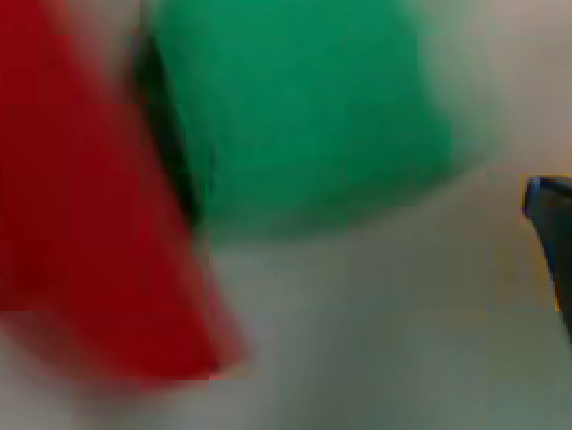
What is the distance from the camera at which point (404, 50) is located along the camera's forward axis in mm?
122

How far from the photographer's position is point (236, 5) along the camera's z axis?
113 mm

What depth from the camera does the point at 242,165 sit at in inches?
4.27

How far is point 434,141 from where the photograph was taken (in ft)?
0.393

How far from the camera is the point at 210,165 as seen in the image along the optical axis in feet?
0.354

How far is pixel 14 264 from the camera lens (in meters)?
0.097

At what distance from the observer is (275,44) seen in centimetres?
11.4

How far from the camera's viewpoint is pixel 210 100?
4.27 inches
